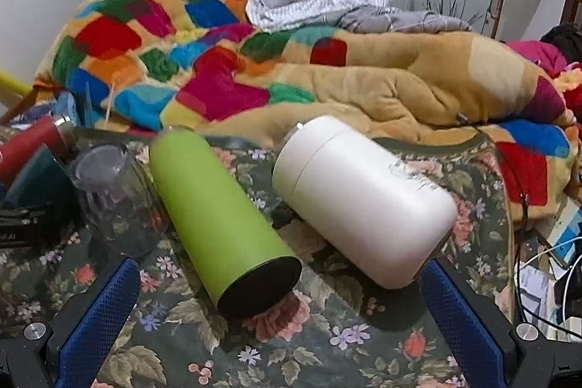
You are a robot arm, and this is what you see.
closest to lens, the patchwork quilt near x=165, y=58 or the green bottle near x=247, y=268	green bottle
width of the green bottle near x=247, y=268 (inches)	2.3
